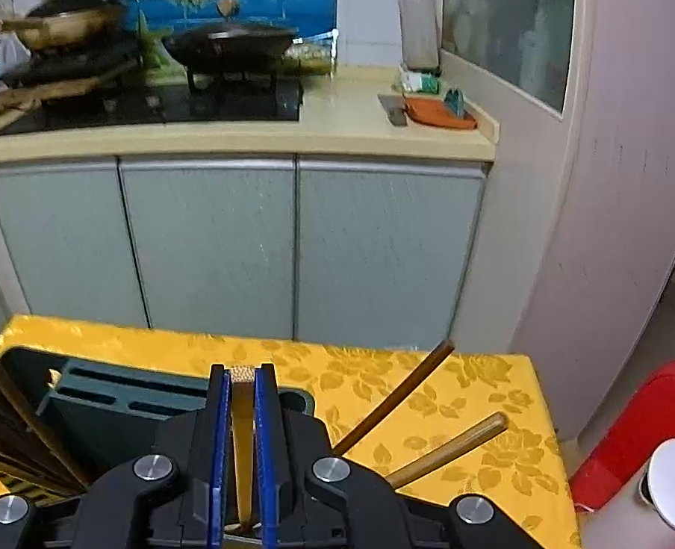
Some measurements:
Operator: What's the distance to the spot at (x=430, y=48) from the camera position? A rough figure will do.
Robot: 1144 millimeters.
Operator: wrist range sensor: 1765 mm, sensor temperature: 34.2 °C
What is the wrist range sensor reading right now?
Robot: 1765 mm
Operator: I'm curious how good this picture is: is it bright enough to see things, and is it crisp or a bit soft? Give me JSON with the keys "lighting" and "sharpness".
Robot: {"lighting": "bright enough to see clearly", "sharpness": "a bit soft"}
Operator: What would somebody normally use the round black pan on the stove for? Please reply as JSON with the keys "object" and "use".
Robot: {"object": "pan", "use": "cooking food"}
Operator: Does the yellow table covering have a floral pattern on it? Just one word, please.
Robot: Yes
